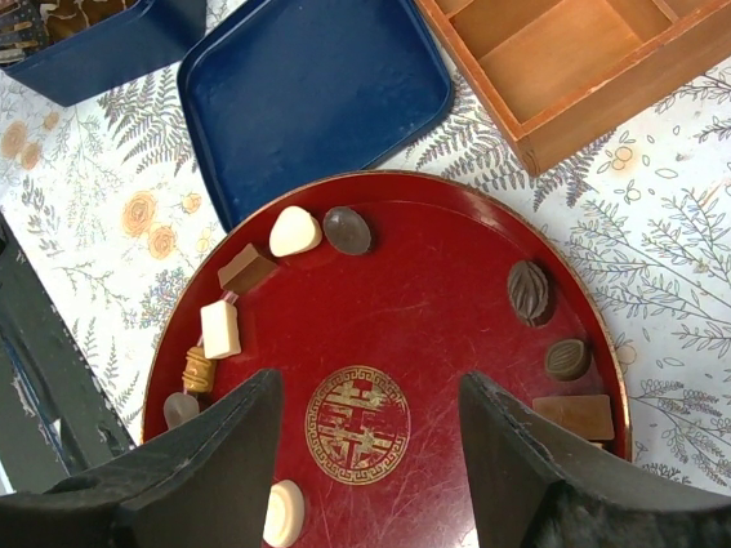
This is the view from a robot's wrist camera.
Question: For my lab report, what is the width of the round brown chocolate at pixel 570,355?
Answer: A gripper closing on the round brown chocolate at pixel 570,355 needs an opening of about 0.021 m.

Question: How far is the round brown chocolate at pixel 570,355 to the blue box at pixel 137,41?
Answer: The round brown chocolate at pixel 570,355 and the blue box at pixel 137,41 sit about 0.406 m from each other.

Question: At what distance from the camera does the round brown chocolate at pixel 570,355 appear?
Answer: Looking through the camera, the round brown chocolate at pixel 570,355 is about 0.278 m away.

Question: Farther one, the blue box at pixel 137,41 or the glossy red plate?
Answer: Given the blue box at pixel 137,41 and the glossy red plate, the farther one from the lens is the blue box.

